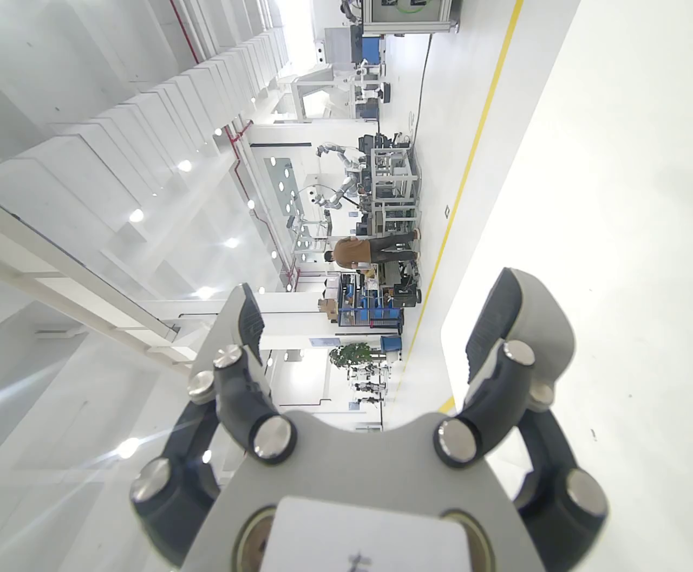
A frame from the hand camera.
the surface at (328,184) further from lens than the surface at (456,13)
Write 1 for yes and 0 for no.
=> 1
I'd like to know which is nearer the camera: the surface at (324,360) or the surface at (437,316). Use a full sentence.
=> Out of the surface at (324,360) and the surface at (437,316), closest to the camera is the surface at (437,316).
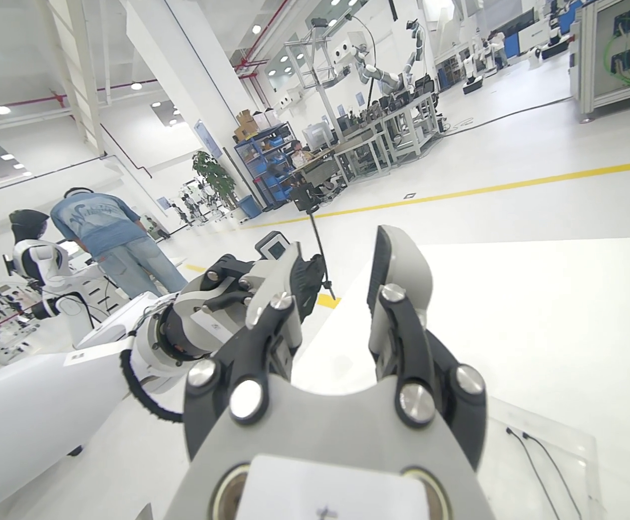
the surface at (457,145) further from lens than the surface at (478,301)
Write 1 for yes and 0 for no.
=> 1
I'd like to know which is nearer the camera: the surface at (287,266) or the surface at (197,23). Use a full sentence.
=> Out of the surface at (287,266) and the surface at (197,23), closest to the camera is the surface at (287,266).
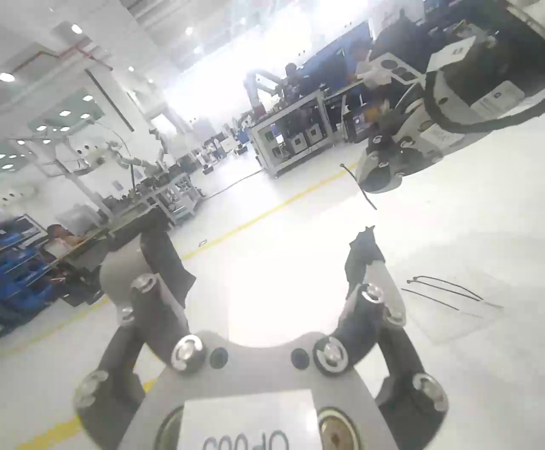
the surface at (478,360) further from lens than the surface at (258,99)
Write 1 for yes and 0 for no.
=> 0
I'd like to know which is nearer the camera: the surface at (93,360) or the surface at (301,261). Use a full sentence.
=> Out of the surface at (93,360) and the surface at (301,261), closest to the camera is the surface at (301,261).
